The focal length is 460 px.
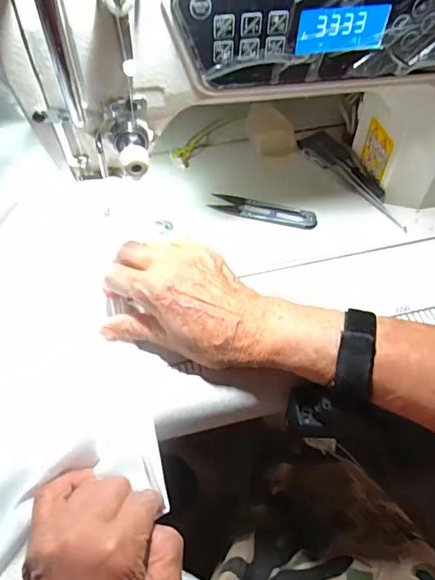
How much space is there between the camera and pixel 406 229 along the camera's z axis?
412 mm

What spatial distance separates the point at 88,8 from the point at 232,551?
464 millimetres

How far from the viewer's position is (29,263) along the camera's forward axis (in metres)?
0.37

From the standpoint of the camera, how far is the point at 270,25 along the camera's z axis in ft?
0.86

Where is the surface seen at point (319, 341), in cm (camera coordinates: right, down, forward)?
(6.6, 3.3, 29.8)

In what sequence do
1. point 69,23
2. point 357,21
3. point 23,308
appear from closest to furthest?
point 69,23
point 357,21
point 23,308

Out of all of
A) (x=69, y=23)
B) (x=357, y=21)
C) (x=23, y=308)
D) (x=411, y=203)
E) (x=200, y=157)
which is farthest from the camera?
(x=200, y=157)

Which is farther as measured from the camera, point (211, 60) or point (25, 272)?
point (25, 272)

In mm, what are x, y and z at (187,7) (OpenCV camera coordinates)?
(-16, -152, 246)

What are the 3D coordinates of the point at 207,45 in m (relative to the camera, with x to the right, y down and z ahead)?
(-0.006, -0.141, 0.264)

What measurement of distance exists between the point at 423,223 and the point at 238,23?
0.26 m

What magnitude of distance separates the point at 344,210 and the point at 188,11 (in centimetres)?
23.3

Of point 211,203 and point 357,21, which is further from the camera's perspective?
point 211,203

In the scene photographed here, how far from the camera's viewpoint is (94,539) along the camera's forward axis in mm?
229

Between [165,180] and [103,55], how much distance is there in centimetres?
18.3

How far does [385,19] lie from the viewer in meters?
0.28

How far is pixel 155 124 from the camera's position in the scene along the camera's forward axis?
1.028 ft

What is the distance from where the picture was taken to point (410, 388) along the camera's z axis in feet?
0.92

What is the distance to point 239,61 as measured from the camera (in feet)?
0.90

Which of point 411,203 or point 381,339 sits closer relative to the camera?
point 381,339

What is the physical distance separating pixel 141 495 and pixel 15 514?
0.245 feet

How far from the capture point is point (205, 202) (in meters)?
0.43
